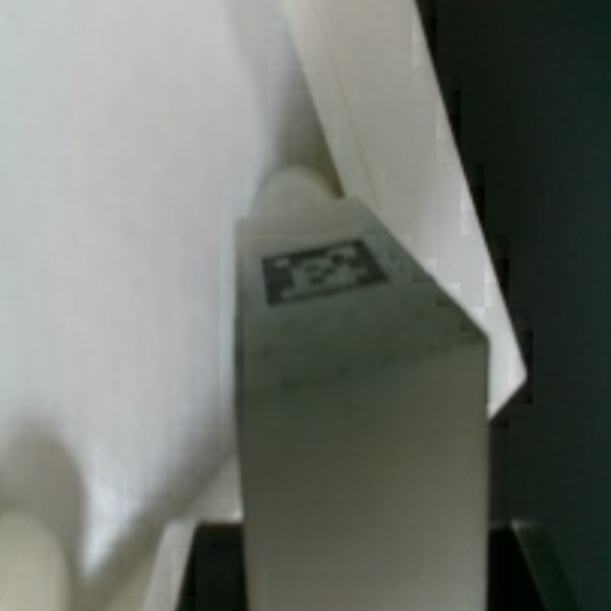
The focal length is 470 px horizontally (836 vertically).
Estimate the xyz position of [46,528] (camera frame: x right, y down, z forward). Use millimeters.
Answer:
(-84, 41, 158)

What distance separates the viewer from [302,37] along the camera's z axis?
0.11 m

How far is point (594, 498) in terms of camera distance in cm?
16.3

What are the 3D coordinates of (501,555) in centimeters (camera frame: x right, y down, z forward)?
(3.3, 2.4, 8.0)

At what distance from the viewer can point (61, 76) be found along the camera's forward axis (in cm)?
13.5

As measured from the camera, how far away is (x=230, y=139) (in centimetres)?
13.9

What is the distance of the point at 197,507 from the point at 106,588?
0.126 feet

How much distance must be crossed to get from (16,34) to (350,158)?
0.311ft

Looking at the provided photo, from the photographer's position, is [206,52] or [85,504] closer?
[206,52]

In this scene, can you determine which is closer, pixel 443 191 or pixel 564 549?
pixel 443 191

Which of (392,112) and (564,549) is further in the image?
(564,549)

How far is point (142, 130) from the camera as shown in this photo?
0.14m

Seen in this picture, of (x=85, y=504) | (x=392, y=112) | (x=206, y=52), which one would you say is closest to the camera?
(x=392, y=112)

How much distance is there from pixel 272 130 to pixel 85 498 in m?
0.09

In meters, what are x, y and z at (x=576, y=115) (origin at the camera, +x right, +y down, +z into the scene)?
(0.081, -0.032, 0.141)

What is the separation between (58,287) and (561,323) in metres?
0.16

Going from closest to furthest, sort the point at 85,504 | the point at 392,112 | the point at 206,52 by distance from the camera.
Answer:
the point at 392,112, the point at 206,52, the point at 85,504

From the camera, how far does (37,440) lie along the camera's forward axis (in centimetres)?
15.4

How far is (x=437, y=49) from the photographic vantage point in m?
0.14

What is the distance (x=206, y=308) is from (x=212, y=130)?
0.100ft

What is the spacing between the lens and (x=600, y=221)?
0.15 meters

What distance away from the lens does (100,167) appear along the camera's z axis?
14.0cm

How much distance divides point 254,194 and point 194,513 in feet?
0.20
